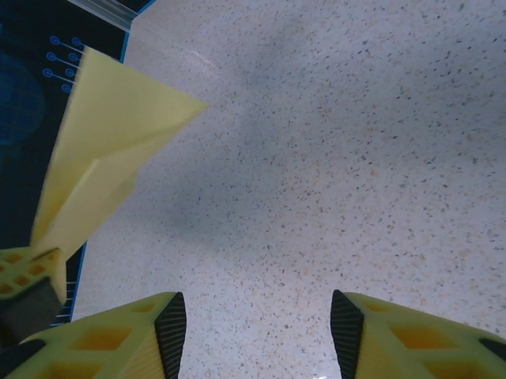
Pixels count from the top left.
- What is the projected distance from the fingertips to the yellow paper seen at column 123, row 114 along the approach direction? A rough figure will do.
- The yellow paper seen at column 123, row 114: 6 in.
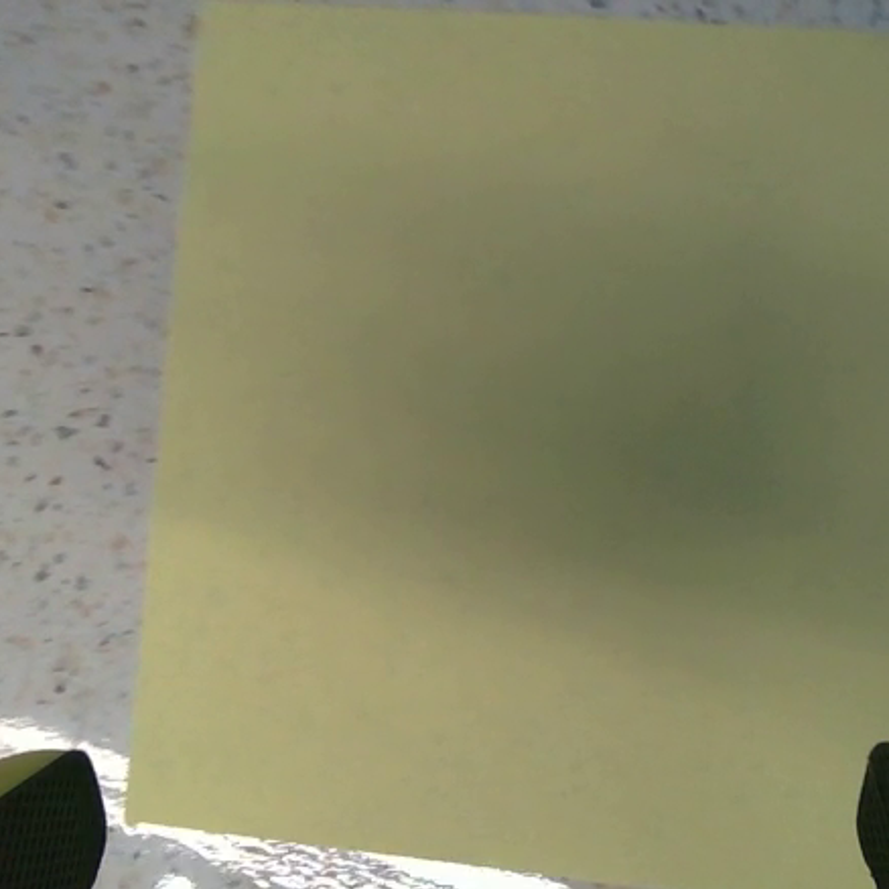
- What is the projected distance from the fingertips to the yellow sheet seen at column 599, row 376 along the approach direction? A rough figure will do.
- The yellow sheet seen at column 599, row 376: 4 in.
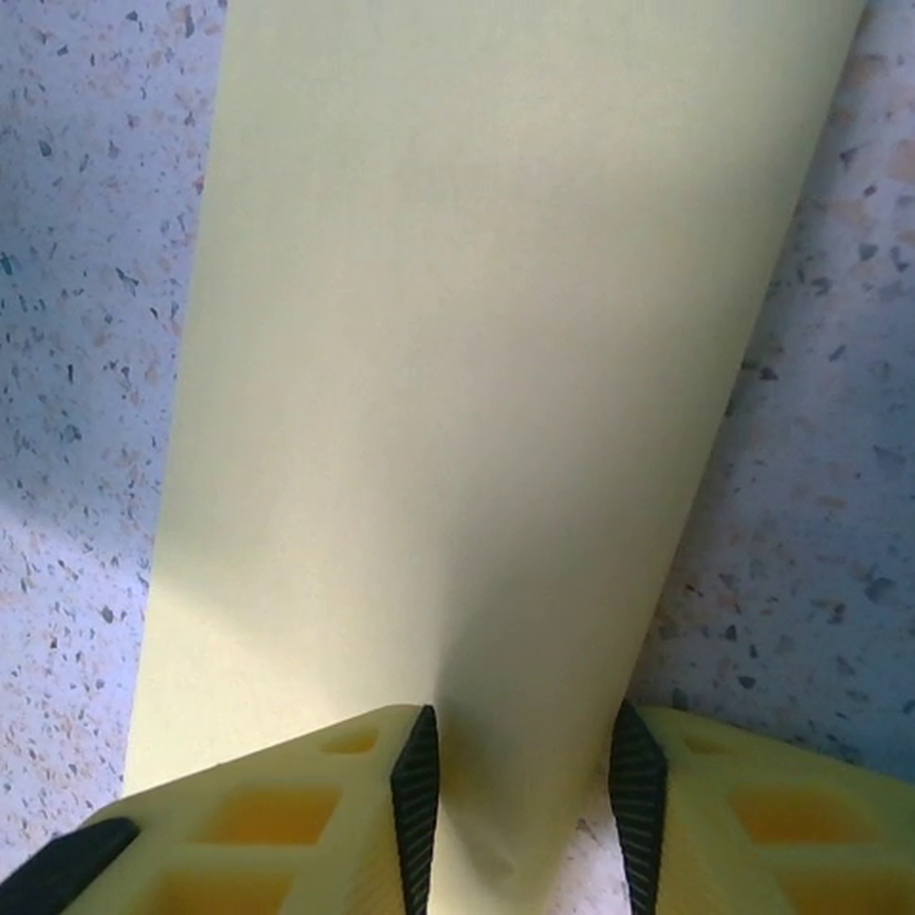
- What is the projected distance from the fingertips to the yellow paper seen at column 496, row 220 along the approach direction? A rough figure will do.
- The yellow paper seen at column 496, row 220: 1 in.
